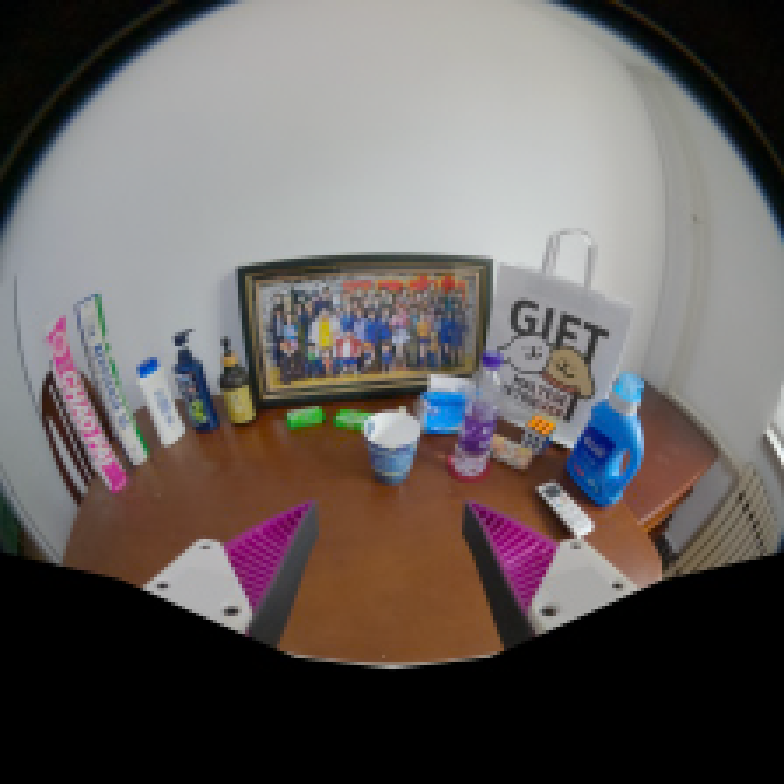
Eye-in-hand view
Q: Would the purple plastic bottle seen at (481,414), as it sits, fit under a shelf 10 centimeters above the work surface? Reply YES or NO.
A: NO
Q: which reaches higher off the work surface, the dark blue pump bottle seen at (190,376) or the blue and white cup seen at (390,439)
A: The dark blue pump bottle
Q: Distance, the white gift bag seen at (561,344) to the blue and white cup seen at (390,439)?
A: 38.1 centimeters
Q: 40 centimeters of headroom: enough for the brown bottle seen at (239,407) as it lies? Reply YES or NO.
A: YES
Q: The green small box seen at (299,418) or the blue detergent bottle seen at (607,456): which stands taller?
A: The blue detergent bottle
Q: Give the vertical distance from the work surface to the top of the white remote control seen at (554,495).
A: 1.9 centimeters
